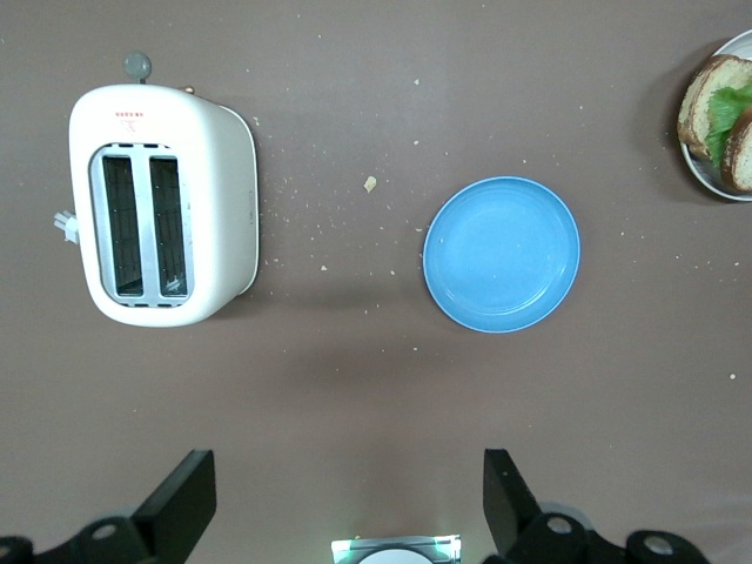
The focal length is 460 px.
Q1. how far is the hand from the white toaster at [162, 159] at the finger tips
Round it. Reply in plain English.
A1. Straight-line range from the fingertips to the white toaster at [162, 159]: 0.36 m.

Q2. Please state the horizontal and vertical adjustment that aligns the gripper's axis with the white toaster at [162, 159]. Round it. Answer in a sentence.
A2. The in-plane displacement from the gripper axis to the white toaster at [162, 159] amounts to 0.19 m to the left and 0.16 m up.

